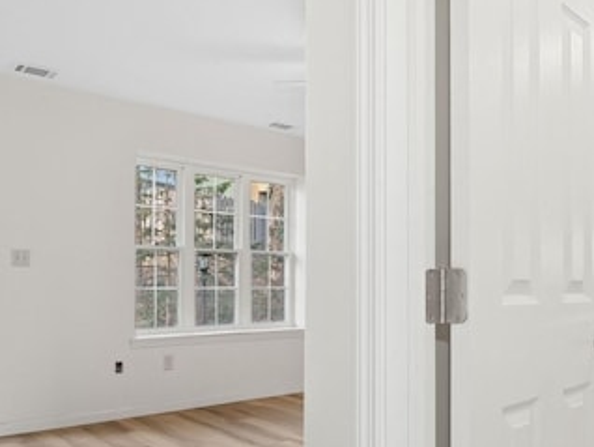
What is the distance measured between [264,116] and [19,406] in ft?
9.75

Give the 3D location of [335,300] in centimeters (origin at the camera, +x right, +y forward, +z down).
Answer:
(7, 98, 13)

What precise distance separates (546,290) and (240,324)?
451cm

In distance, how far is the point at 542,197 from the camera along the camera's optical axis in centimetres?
115

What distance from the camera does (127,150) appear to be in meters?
4.90

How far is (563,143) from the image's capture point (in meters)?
1.23

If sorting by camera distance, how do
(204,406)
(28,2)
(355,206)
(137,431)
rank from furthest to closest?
(204,406) → (137,431) → (28,2) → (355,206)

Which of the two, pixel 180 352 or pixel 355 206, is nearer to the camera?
pixel 355 206

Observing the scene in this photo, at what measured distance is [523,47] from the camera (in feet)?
3.72

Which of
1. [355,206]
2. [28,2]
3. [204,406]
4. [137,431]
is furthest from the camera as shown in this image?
[204,406]

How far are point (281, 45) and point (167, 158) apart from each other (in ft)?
5.76

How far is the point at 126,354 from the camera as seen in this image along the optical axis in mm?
4718

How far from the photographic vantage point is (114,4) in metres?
3.29

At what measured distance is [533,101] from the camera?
1152mm

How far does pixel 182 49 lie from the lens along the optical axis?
3868mm

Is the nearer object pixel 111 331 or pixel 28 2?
pixel 28 2

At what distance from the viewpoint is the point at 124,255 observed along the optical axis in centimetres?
481

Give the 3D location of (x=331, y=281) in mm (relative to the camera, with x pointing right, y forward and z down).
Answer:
(60, 992, 99)

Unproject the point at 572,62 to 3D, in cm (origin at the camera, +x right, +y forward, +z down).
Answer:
(60, 130, -35)

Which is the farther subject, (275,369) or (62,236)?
(275,369)

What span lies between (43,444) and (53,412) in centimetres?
41

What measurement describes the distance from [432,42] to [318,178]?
292 millimetres

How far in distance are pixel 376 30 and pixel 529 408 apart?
734 millimetres
